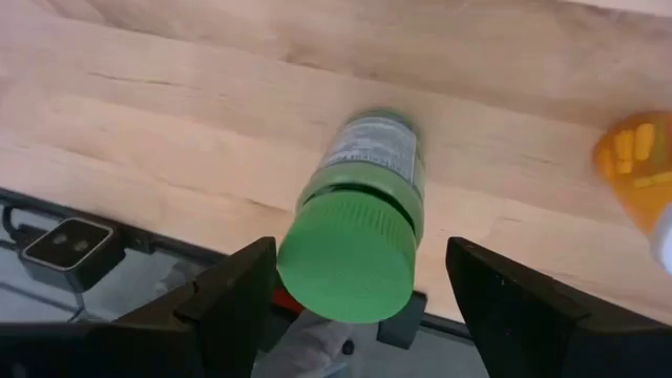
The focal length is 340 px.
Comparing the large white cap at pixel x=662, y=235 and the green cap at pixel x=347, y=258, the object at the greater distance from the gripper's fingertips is the large white cap.
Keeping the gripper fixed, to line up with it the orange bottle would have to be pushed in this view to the left.
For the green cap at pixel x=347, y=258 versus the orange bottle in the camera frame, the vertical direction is down.
